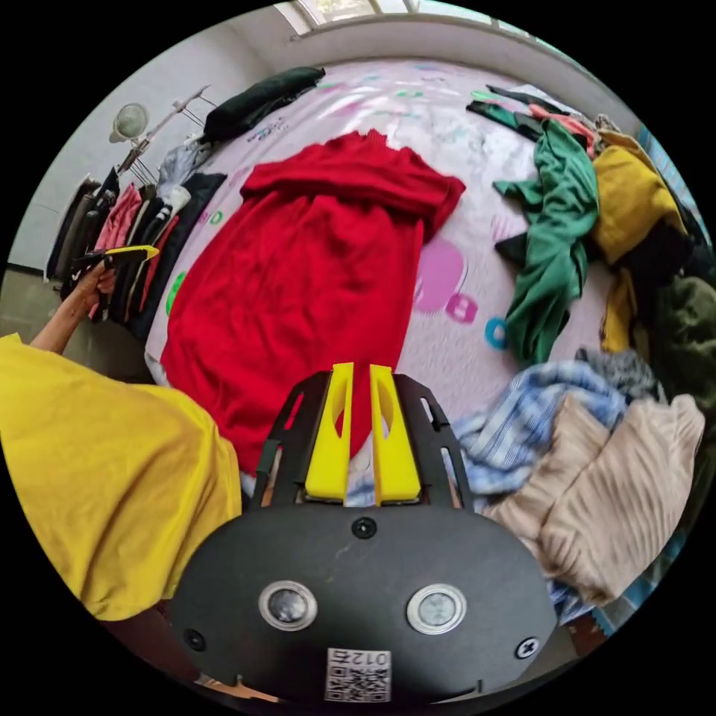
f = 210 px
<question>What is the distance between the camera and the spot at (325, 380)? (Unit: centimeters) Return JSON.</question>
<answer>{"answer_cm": 10.3}</answer>
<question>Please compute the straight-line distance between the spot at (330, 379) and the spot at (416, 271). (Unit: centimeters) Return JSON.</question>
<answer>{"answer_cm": 19.0}</answer>
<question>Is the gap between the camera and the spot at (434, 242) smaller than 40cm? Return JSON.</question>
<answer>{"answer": true}</answer>
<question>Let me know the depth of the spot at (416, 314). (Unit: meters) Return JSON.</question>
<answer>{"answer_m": 0.237}</answer>
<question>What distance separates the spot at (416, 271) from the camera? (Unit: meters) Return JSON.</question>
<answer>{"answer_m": 0.228}</answer>
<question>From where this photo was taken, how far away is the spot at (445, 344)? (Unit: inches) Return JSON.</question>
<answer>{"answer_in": 9.0}</answer>
